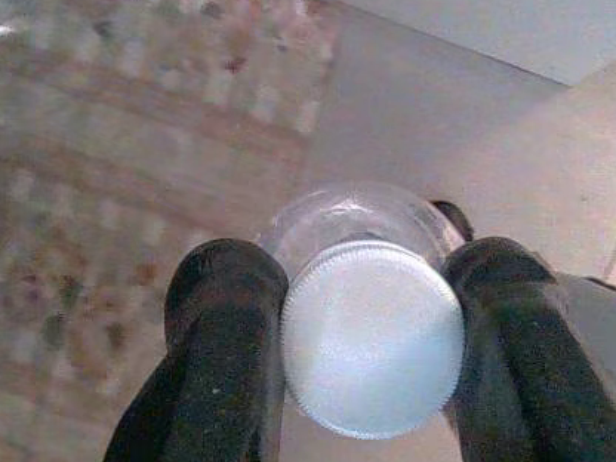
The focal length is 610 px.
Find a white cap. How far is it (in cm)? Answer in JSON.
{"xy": [373, 325], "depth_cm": 8.9}
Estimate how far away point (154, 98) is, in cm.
64.5
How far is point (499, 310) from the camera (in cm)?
7.9
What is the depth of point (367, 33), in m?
0.617
